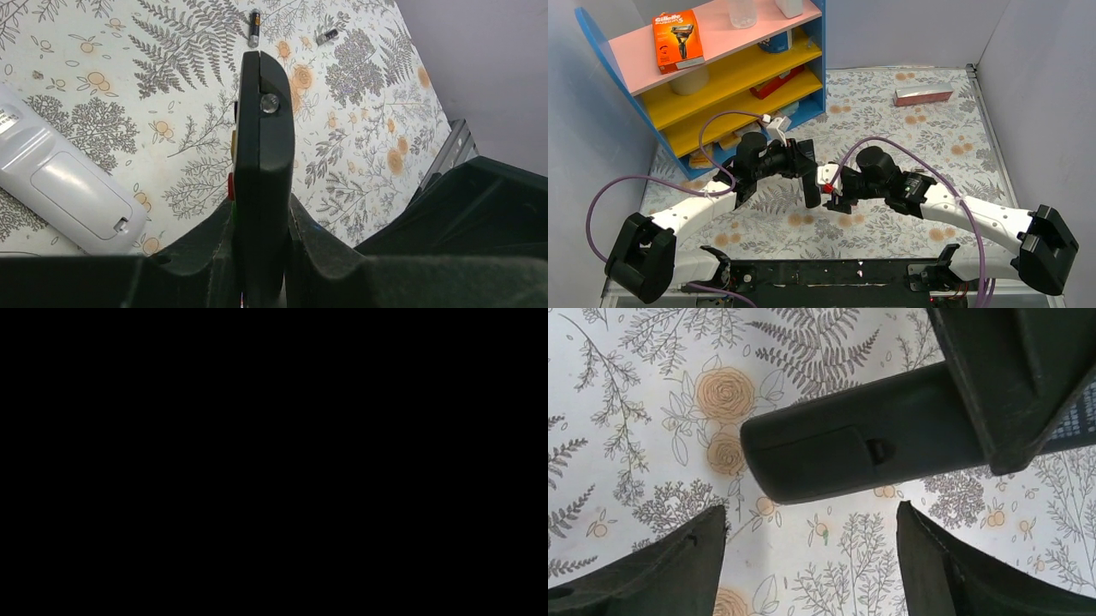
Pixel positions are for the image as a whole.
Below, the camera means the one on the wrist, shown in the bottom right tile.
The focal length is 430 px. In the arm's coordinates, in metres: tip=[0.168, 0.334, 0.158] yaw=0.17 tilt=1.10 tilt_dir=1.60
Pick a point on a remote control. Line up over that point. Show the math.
Remote control: at (847, 450)
Going straight down, the gripper lands at: (753, 530)
Error right in the image ≈ 0.020 m
Error up in the image ≈ 0.029 m
Image right, in the arm's axes = (cos(yaw), sin(yaw)) = (cos(0.17), sin(0.17)) = (0.986, 0.169)
Image up, in the arm's axes = (-sin(yaw), cos(yaw)) = (-0.169, 0.986)
Move = error right * image right + error up * image up = 0.020 * (0.986, 0.169) + 0.029 * (-0.169, 0.986) = (0.015, 0.032) m
New position = tip + move = (0.168, 0.334) + (0.015, 0.032) = (0.183, 0.366) m
Length of the move = sqrt(0.015^2 + 0.032^2) = 0.035 m
Lined up before moving (within 0.02 m)? 0.035 >= 0.02, so no
